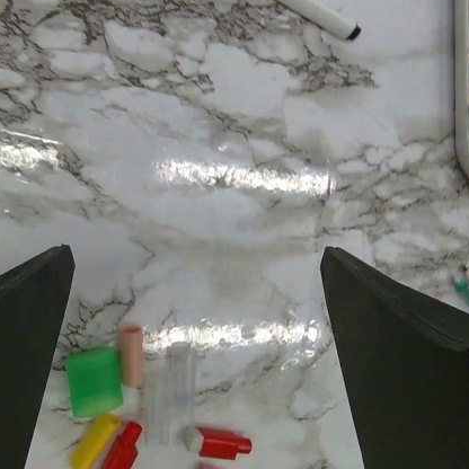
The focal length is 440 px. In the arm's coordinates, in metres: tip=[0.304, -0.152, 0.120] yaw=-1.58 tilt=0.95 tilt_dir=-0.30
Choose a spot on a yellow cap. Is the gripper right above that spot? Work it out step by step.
Yellow cap: pixel (106, 424)
Spot straight below the gripper: (135, 241)
Gap right in the image: about -0.017 m
Gap up in the image: about -0.097 m
Image right, in the arm's axes = (cos(yaw), sin(yaw)) = (cos(-1.58), sin(-1.58)) = (-0.009, -1.000)
Image up, in the arm's axes = (-sin(yaw), cos(yaw)) = (1.000, -0.009)
Move = gap right * image right + gap up * image up = -0.017 * (-0.009, -1.000) + (-0.097) * (1.000, -0.009) = (-0.097, 0.018) m
Target = tip + move = (0.304, -0.152) + (-0.097, 0.018) = (0.207, -0.134) m
Length of the move = sqrt((-0.097)^2 + 0.018^2) = 0.099 m
Lined up (within 0.02 m)? 0.099 >= 0.02, so no
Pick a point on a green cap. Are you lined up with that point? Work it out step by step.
Green cap: pixel (94, 370)
Spot straight below the gripper: (135, 241)
Gap right in the image: about -0.024 m
Gap up in the image: about -0.065 m
Image right, in the arm's axes = (cos(yaw), sin(yaw)) = (cos(-1.58), sin(-1.58)) = (-0.009, -1.000)
Image up, in the arm's axes = (-sin(yaw), cos(yaw)) = (1.000, -0.009)
Move = gap right * image right + gap up * image up = -0.024 * (-0.009, -1.000) + (-0.065) * (1.000, -0.009) = (-0.065, 0.025) m
Target = tip + move = (0.304, -0.152) + (-0.065, 0.025) = (0.239, -0.127) m
Length of the move = sqrt((-0.065)^2 + 0.025^2) = 0.070 m
Lined up (within 0.02 m)? 0.070 >= 0.02, so no
